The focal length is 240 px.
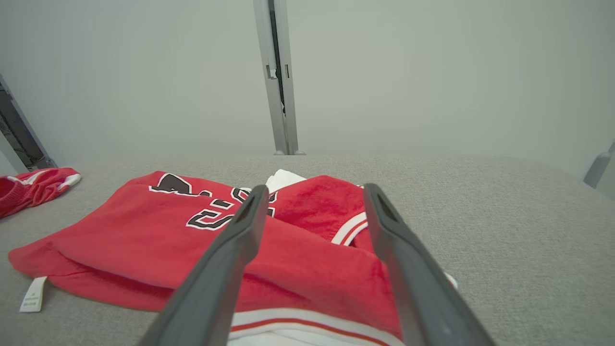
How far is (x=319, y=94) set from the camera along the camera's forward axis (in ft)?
2.23

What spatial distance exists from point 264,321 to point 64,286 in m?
0.21

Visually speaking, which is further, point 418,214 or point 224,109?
point 224,109

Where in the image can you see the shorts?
[29, 187]

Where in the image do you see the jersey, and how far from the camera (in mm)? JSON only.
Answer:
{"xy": [144, 230], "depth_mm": 235}

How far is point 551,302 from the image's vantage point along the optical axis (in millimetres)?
186

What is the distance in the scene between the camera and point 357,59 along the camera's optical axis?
0.62 m

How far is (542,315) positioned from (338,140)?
608 millimetres

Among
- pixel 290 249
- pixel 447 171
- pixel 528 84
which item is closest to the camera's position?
pixel 290 249

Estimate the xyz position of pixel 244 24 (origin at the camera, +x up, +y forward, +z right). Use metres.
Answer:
(0.386, 0.617, -0.162)

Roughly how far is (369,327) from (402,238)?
11.5 centimetres

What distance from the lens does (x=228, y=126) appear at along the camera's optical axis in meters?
0.76

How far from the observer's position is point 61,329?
191 millimetres

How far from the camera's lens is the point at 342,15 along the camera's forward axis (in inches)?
22.87

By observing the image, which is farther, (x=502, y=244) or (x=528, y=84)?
(x=528, y=84)

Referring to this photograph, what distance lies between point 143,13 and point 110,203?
24.51 inches

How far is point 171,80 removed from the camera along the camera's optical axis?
0.71 metres

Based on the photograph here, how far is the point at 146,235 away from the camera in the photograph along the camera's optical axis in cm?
22.9

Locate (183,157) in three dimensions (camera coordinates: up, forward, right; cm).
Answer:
(2.7, 47.2, -24.6)
